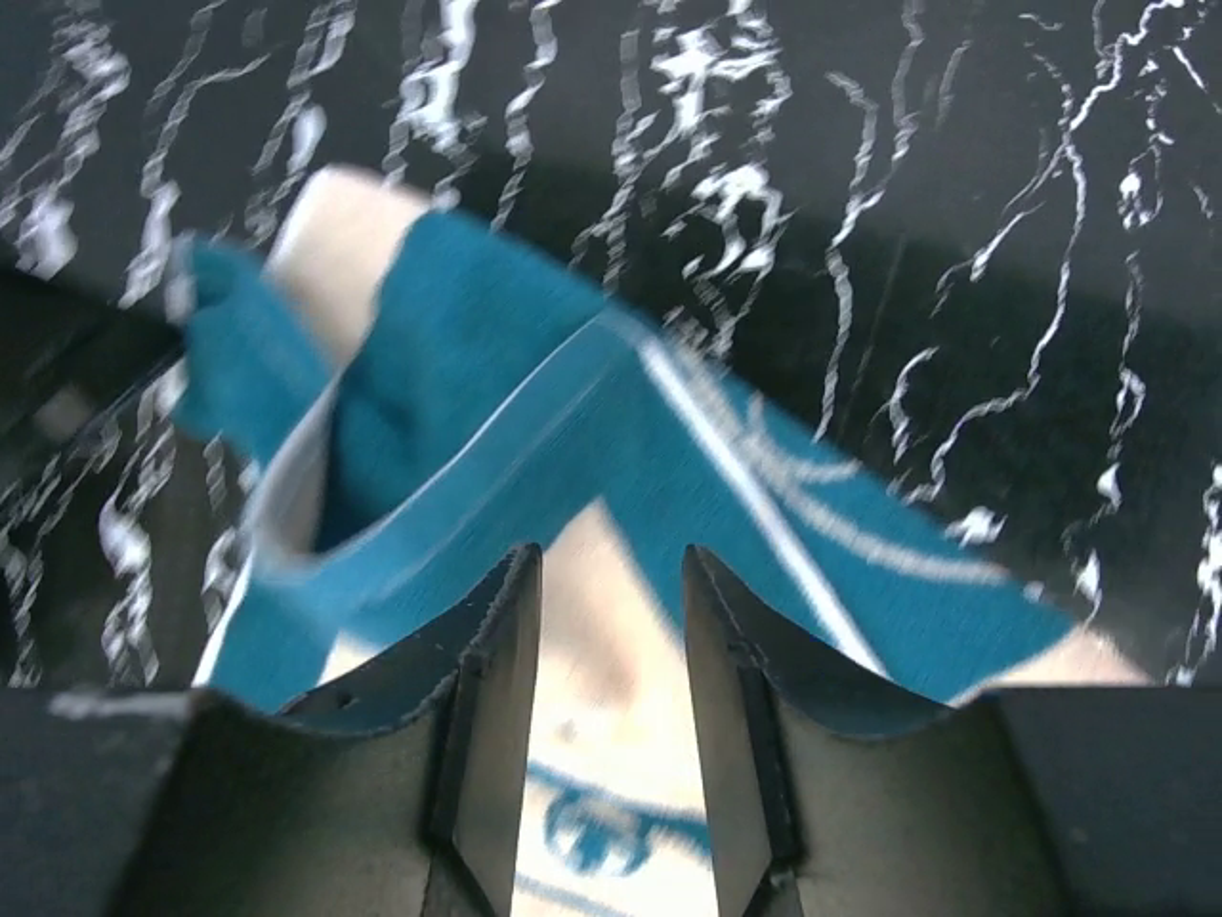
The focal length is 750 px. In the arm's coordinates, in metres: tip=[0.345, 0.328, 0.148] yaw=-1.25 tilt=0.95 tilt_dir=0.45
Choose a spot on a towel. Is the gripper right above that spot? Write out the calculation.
Towel: pixel (573, 402)
Spot straight below the gripper: (672, 545)
Error right in the picture: about -0.031 m
Error up in the picture: about 0.049 m
Picture right, in the arm's axes = (cos(yaw), sin(yaw)) = (cos(-1.25), sin(-1.25)) = (0.315, -0.949)
Picture up, in the arm's axes = (-sin(yaw), cos(yaw)) = (0.949, 0.315)
Move = error right * picture right + error up * picture up = -0.031 * (0.315, -0.949) + 0.049 * (0.949, 0.315) = (0.037, 0.045) m
Target = tip + move = (0.345, 0.328) + (0.037, 0.045) = (0.382, 0.373) m
Distance to move = sqrt(0.037^2 + 0.045^2) = 0.058 m
Lined up (within 0.02 m)? 0.058 >= 0.02, so no
